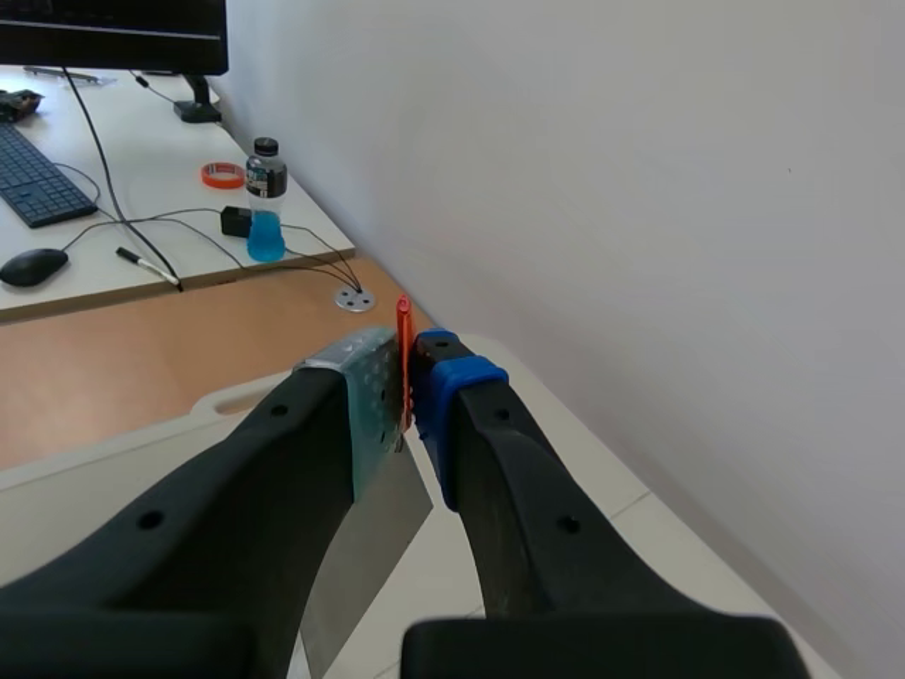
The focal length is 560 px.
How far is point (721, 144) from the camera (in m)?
0.54
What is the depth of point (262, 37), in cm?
127.8
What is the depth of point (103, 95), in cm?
142.2
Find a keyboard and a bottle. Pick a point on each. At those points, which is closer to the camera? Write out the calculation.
Keyboard: at (36, 190), depth ~ 102.3 cm
Bottle: at (265, 170), depth ~ 92.3 cm
Compare the depths: 92.3 < 102.3
Answer: bottle
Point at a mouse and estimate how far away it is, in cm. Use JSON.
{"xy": [30, 268], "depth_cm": 85.5}
